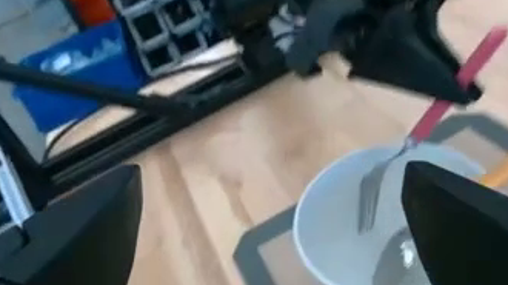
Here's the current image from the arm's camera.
<question>What's the remaining forward stroke to the white bowl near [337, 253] in centimeters? Return JSON.</question>
<answer>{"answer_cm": 24.1}</answer>
<question>Would the gripper have to move left or right to meet the white bowl? Return JSON.</question>
<answer>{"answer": "right"}</answer>
<question>Say whether I should move up or down, in my camera's view, to point at the white bowl. Return JSON.</question>
<answer>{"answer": "down"}</answer>
